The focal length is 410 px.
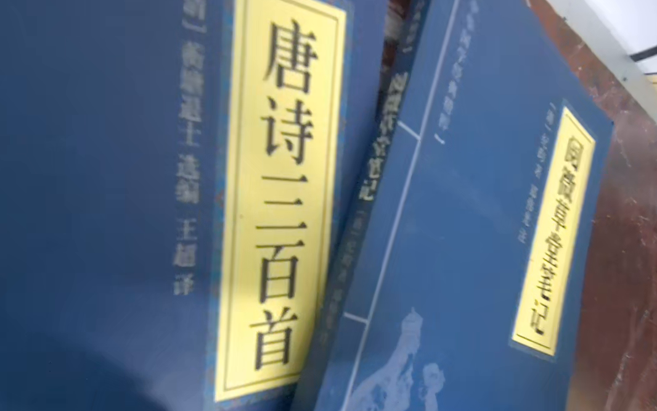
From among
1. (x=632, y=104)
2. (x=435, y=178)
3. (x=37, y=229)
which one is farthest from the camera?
(x=632, y=104)

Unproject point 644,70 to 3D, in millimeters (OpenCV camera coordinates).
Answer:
(212, -84, 286)

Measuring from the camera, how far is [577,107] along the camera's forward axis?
0.585 feet

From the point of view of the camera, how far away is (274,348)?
0.101 metres

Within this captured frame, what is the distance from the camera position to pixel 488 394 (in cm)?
14.4

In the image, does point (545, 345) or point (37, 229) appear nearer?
point (37, 229)

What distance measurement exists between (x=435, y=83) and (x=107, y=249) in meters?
0.094

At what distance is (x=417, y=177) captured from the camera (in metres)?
0.118

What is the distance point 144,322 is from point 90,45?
0.166 ft

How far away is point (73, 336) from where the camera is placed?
7.7cm

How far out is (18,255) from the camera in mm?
71

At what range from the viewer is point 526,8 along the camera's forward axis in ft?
0.496

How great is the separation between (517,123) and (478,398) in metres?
0.091

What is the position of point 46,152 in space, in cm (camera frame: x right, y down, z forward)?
(-5.0, -0.9, 7.3)

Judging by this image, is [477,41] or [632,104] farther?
[632,104]

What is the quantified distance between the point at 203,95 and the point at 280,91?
0.061 ft

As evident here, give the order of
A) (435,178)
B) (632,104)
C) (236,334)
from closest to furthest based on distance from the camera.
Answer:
(236,334) → (435,178) → (632,104)

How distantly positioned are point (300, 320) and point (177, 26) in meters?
0.068

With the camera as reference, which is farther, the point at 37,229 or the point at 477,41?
the point at 477,41

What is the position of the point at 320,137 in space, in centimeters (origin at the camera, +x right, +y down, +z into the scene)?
(-0.2, -1.6, 10.4)

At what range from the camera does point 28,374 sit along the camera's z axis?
0.073 m

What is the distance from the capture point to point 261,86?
0.312 ft

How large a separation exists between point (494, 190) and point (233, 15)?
0.326 ft
